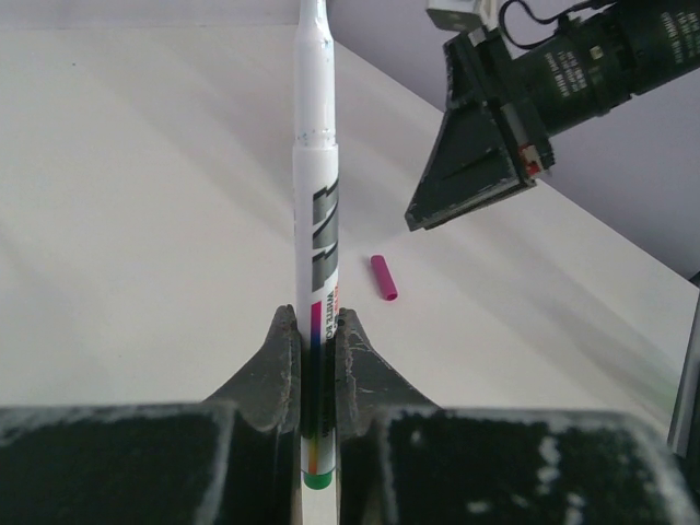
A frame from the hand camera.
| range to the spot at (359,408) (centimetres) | 7.4 |
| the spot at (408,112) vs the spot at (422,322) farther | spot at (408,112) |
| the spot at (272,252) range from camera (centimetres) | 37.3 |
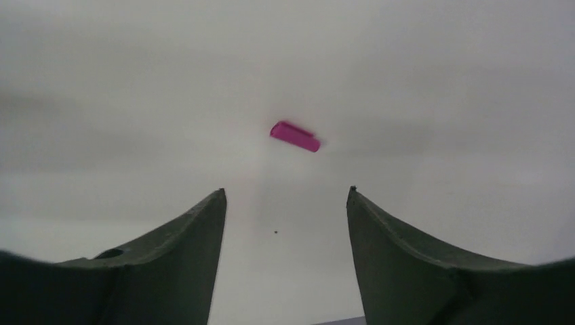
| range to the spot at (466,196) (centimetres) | 34.0 |
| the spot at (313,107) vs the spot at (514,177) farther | spot at (514,177) |
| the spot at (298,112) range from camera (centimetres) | 22.8 |
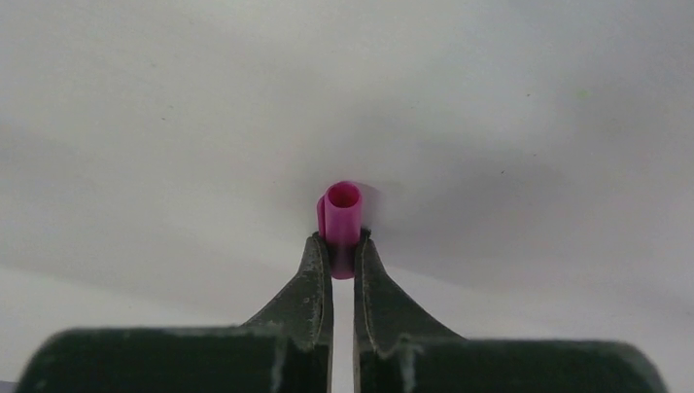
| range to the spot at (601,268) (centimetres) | 17.3 |
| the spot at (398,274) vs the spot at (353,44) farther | spot at (398,274) |
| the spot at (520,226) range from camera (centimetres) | 14.7 |
